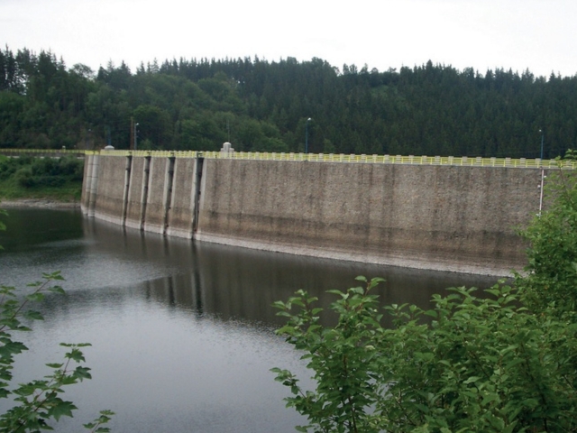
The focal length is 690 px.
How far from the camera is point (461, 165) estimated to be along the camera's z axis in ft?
132

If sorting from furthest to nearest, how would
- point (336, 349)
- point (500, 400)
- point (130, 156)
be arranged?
point (130, 156) > point (336, 349) > point (500, 400)

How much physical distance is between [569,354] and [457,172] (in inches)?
1289

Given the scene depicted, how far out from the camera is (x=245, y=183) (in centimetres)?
5237

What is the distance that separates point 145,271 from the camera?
4121cm

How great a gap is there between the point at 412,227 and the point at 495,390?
33.8m

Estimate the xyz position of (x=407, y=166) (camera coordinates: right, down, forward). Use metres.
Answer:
(7.33, -3.10, 42.57)

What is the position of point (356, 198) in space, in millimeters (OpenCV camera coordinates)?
(4431, -1145, 44784)

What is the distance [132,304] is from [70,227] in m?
33.1

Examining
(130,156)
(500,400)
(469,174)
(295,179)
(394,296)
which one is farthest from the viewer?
(130,156)

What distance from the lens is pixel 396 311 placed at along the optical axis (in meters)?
10.8

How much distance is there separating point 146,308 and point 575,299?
24.4 metres

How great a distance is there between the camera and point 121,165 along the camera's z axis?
7180cm

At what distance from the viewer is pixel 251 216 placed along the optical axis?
5084 cm

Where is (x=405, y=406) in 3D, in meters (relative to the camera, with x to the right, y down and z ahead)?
(1.51, 2.45, 8.89)

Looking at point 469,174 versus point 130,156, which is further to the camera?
point 130,156

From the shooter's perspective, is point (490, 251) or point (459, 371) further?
point (490, 251)

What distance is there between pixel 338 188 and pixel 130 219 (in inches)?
1077

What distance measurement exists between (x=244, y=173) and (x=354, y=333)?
4398 centimetres

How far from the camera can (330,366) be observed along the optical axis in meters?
8.79

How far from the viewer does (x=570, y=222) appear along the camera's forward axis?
11777 mm

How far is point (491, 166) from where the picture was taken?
3923 cm

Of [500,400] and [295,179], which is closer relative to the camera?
[500,400]
